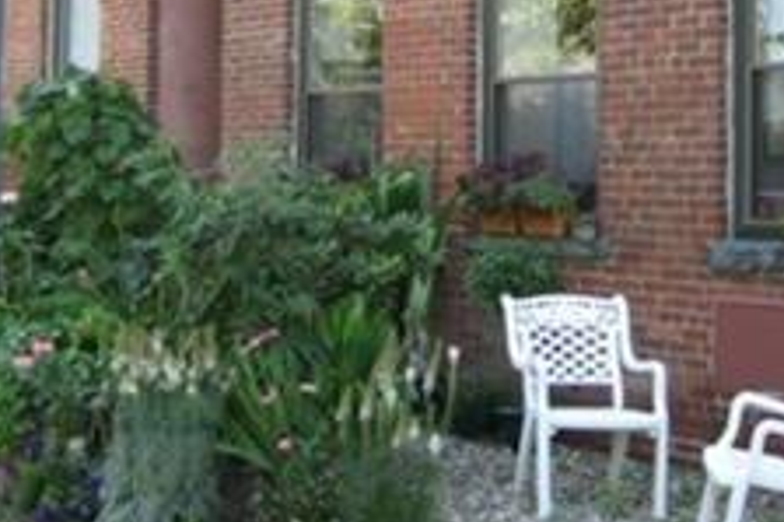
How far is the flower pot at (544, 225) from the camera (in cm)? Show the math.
Edges: (518, 222), (570, 225)
Real span ≈ 27.8 cm
Span in the image = sqrt((570 - 518)^2 + (225 - 222)^2) = 52 px
Focal length ≈ 1740 px
Distance = focal length * real span / span in the image = 1740 * 27.8 / 52 = 930.2 cm
